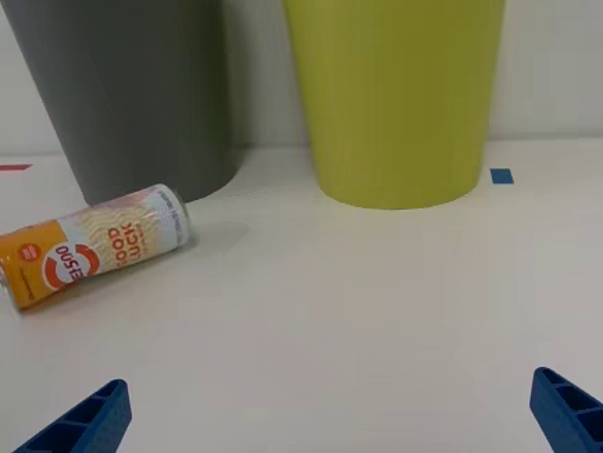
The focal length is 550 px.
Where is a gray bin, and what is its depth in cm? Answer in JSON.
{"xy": [131, 61], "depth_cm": 43.9}
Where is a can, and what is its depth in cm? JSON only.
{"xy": [31, 266], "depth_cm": 35.5}
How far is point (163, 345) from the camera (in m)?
0.33
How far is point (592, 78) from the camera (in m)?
0.56
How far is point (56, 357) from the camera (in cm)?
32.7
